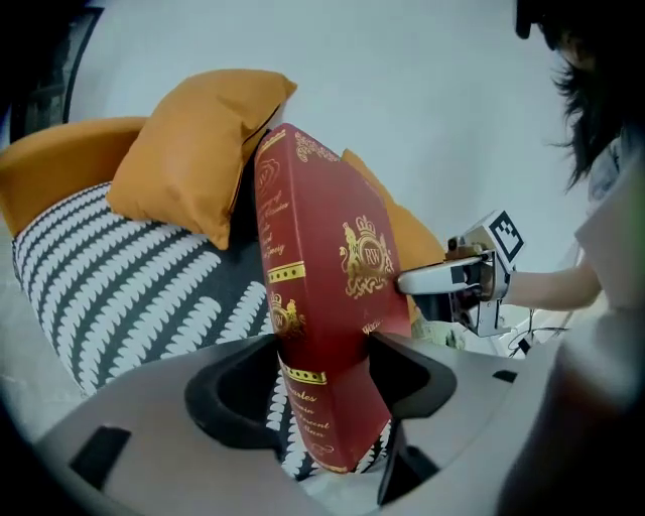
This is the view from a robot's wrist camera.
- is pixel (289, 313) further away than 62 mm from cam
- yes
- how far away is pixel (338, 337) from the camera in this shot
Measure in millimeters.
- ~98 mm
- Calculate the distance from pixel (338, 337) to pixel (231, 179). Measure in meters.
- ~0.335 m
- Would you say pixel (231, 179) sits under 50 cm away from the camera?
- yes
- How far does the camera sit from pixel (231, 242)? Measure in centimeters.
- ~39.5 cm
